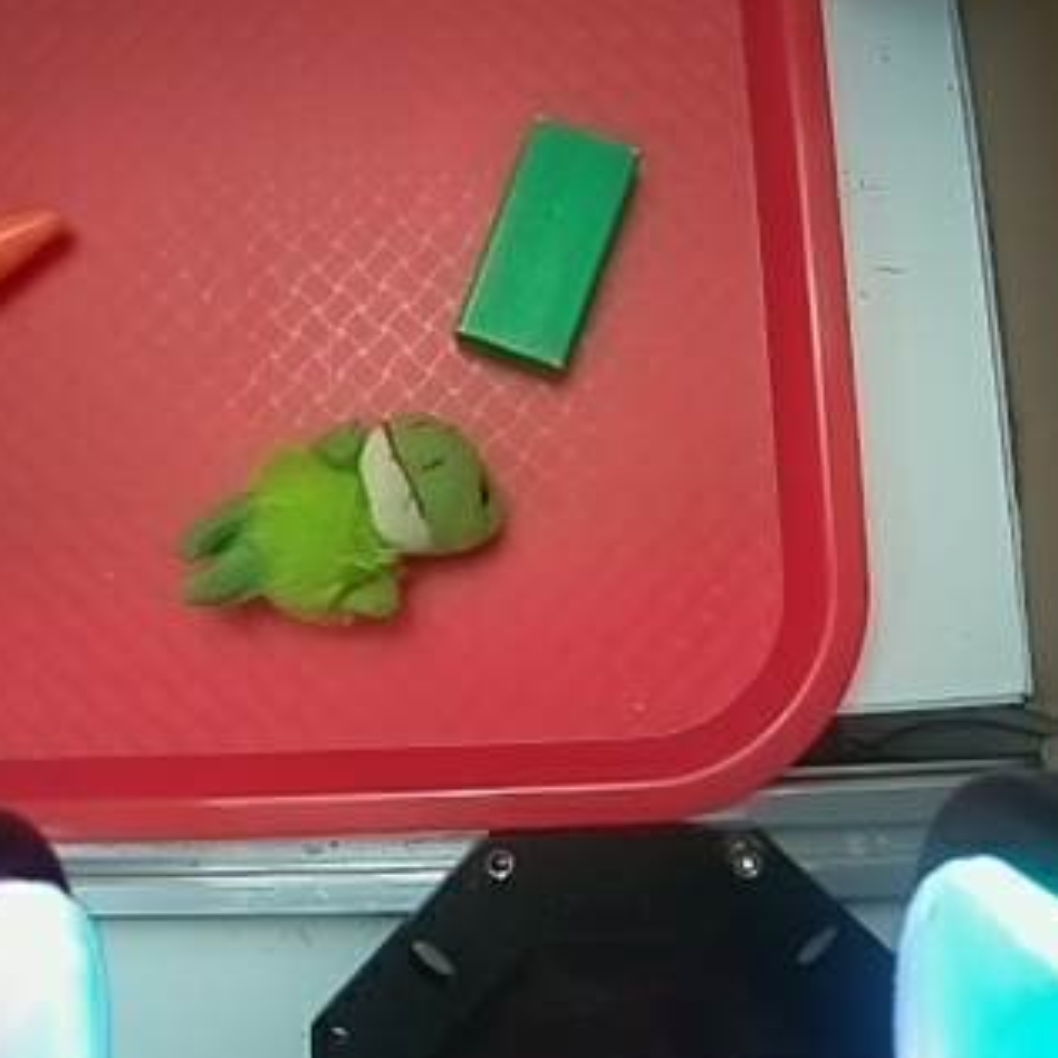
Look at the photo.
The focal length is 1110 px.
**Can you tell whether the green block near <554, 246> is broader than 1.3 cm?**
yes

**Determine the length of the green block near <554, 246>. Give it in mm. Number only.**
63

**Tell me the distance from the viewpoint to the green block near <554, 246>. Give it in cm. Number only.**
28.6

